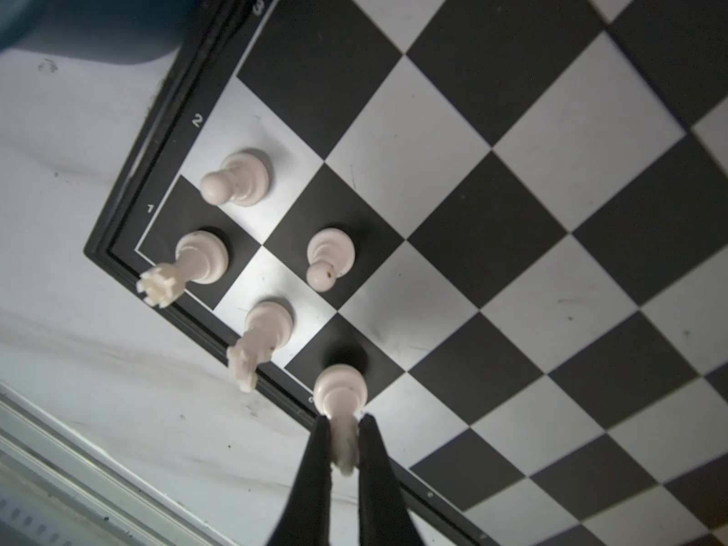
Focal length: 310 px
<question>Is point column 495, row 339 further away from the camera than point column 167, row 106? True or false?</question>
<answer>True.</answer>
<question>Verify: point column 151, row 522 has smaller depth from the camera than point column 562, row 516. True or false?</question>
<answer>False.</answer>
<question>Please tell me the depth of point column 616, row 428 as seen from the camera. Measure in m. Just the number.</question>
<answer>0.127</answer>
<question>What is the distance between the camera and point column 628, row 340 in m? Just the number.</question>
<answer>0.112</answer>
